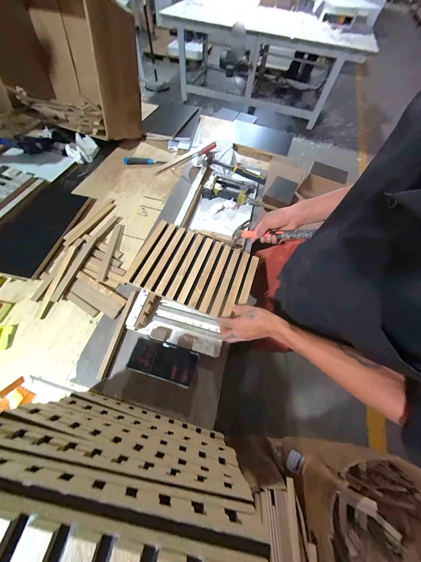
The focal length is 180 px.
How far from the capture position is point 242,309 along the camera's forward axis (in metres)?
0.425

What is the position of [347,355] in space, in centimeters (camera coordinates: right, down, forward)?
(23.1, 12.5, 29.9)

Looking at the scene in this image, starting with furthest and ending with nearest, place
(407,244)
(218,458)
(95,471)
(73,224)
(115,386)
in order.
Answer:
(73,224)
(115,386)
(218,458)
(95,471)
(407,244)

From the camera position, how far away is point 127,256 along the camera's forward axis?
60.1cm

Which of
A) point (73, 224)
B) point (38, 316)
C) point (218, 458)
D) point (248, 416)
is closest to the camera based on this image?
point (218, 458)

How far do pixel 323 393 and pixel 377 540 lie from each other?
25.00 inches

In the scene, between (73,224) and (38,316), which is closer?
(38,316)

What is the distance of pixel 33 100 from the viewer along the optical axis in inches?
33.11

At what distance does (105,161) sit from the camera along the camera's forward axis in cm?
82.1

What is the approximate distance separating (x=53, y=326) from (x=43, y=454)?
1.311 feet

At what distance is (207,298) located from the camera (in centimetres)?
49.5

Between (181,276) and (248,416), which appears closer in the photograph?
(181,276)

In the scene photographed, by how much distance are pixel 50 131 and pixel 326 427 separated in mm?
2210

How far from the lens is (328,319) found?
29.1 centimetres

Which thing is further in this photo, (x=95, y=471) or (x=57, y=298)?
(x=57, y=298)

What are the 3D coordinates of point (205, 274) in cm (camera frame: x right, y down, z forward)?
(-1.4, -1.9, 52.0)

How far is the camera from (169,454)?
0.251m

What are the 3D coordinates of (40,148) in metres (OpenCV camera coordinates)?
(-0.761, -0.591, 0.793)

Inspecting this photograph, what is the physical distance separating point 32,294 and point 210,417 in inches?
23.67

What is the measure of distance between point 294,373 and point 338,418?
324 mm

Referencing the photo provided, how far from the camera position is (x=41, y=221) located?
2.262 feet

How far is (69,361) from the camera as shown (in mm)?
455

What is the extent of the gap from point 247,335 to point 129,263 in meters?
0.440
